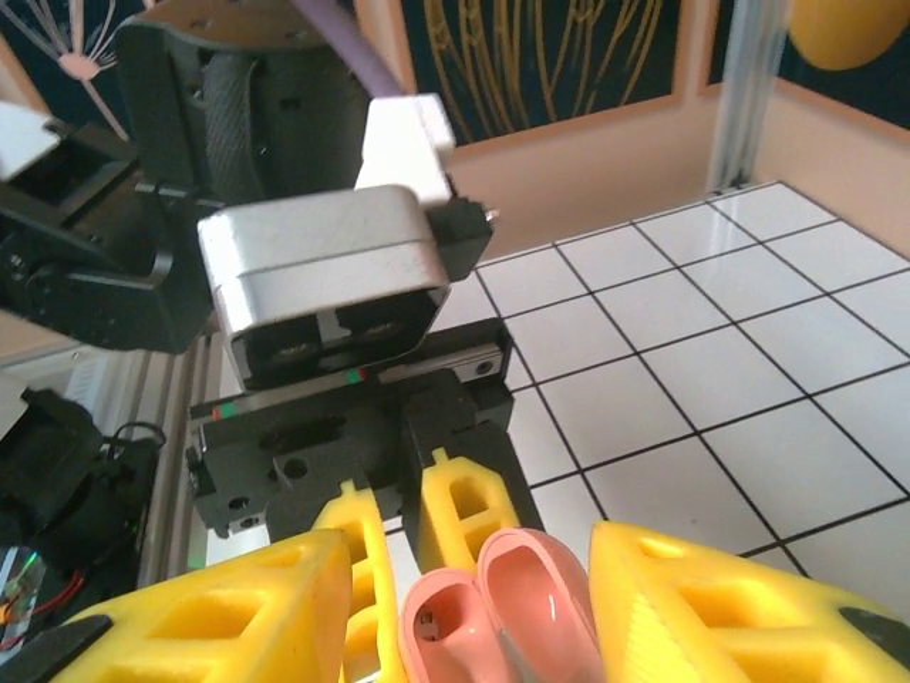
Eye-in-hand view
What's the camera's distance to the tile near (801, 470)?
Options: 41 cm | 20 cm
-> 41 cm
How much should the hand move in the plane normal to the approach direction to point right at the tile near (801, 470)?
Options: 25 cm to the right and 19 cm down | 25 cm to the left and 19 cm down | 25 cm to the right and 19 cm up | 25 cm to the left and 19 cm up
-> 25 cm to the right and 19 cm down
